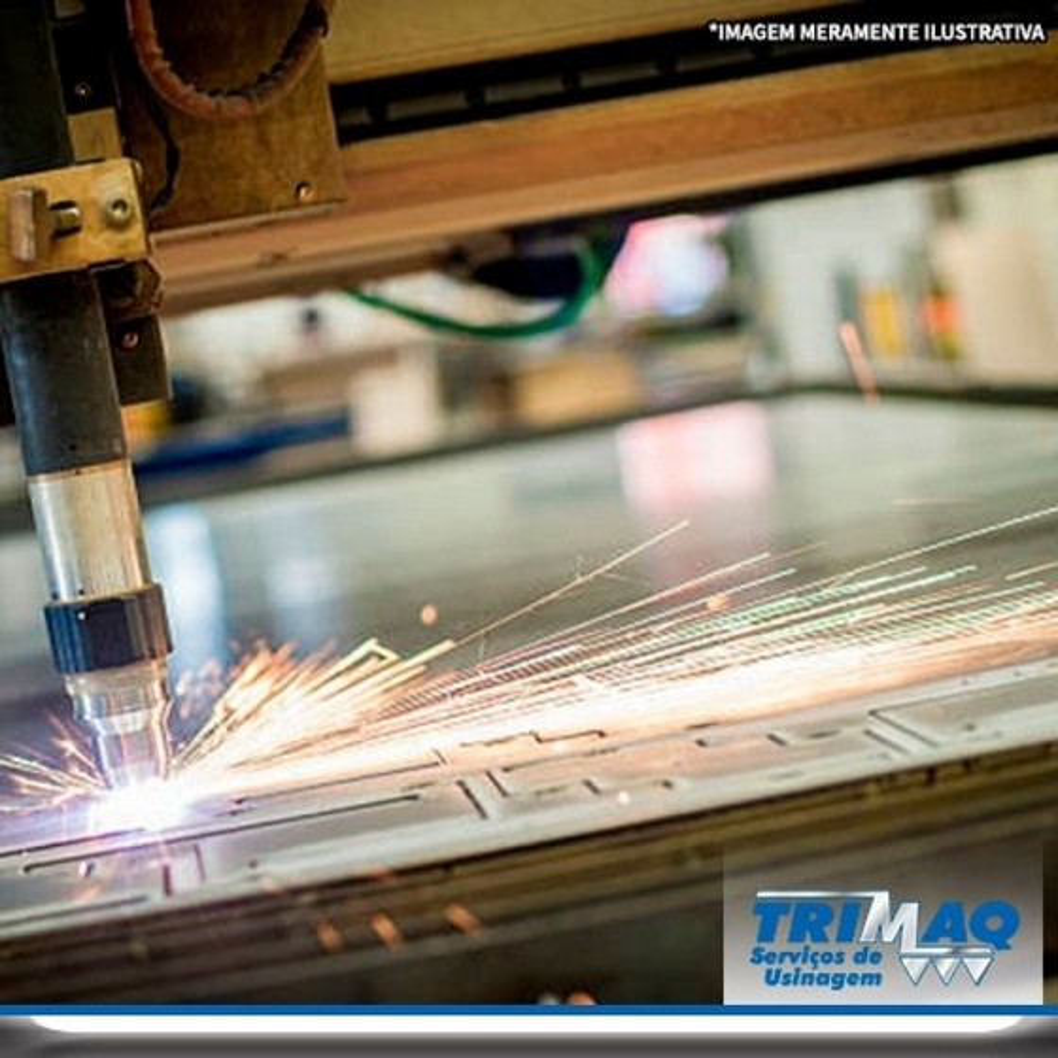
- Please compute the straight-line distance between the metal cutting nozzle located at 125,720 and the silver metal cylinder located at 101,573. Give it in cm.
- 9.1 centimeters
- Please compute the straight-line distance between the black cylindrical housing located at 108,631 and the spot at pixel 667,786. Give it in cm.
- 26.3 centimeters
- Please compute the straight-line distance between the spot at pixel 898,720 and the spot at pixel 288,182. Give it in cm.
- 43.6 centimeters
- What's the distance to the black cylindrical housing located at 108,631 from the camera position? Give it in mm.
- 1201 millimeters
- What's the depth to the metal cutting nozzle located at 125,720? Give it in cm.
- 125.9 centimeters
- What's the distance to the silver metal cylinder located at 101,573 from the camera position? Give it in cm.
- 119.9 centimeters
